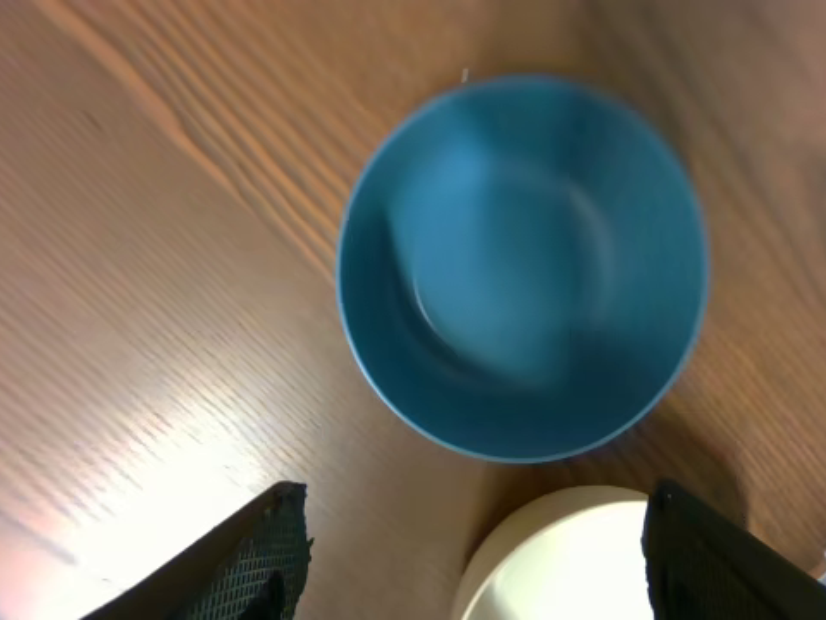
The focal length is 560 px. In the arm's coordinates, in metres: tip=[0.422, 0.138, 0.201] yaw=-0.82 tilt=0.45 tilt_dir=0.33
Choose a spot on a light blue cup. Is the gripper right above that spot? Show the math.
Light blue cup: at (522, 255)
Where the gripper would land: (391, 369)
Error right in the image: about 0.074 m
Error up in the image: about 0.054 m
Image right, in the arm's axes = (cos(yaw), sin(yaw)) = (cos(-0.82), sin(-0.82)) = (0.682, -0.731)
Image up, in the arm's axes = (-sin(yaw), cos(yaw)) = (0.731, 0.682)
Move = error right * image right + error up * image up = 0.074 * (0.682, -0.731) + 0.054 * (0.731, 0.682) = (0.090, -0.017) m
New position = tip + move = (0.422, 0.138) + (0.090, -0.017) = (0.512, 0.121) m
Length of the move = sqrt(0.090^2 + (-0.017)^2) = 0.092 m
Lined up (within 0.02 m)? 0.092 >= 0.02, so no
